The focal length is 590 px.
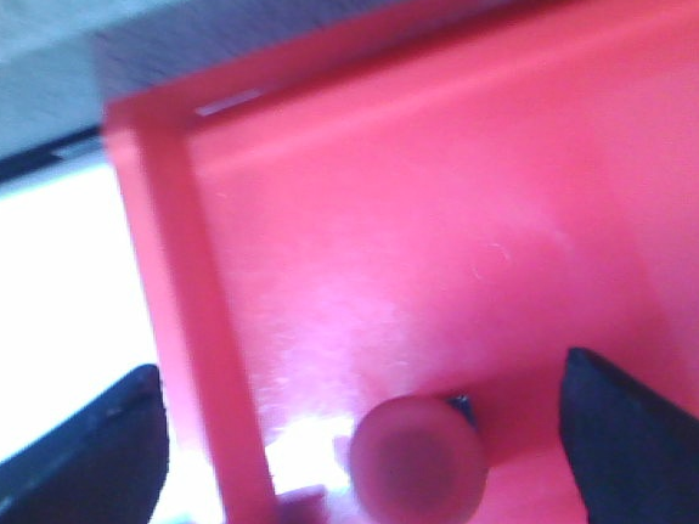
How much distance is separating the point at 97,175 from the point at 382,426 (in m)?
0.186

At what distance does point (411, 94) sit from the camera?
0.251 metres

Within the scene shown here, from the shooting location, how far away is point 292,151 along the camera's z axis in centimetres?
25.7

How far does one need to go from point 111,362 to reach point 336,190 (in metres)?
0.122

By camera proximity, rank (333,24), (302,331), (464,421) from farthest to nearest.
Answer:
1. (302,331)
2. (333,24)
3. (464,421)

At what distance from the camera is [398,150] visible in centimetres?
24.9

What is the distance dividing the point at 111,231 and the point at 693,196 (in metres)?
0.243

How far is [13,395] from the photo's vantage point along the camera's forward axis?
0.875 feet

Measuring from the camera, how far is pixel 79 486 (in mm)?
85

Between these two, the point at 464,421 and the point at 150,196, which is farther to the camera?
the point at 150,196

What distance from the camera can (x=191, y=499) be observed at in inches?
8.64

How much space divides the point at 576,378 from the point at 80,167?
24.3cm

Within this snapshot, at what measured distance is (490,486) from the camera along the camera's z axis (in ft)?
0.737

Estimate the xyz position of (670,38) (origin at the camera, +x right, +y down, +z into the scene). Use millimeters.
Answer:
(130, -90, 236)

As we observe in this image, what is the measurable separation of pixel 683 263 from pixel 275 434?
0.170 meters

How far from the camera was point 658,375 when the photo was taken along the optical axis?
0.218 metres

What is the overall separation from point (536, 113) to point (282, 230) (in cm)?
11.6

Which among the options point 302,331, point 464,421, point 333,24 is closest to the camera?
point 464,421

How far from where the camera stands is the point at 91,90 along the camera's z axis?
0.721 feet

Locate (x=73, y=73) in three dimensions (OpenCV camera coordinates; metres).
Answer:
(-0.094, -0.064, 0.205)

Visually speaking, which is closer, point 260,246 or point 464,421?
point 464,421

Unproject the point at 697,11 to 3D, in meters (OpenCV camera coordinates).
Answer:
(0.140, -0.101, 0.235)
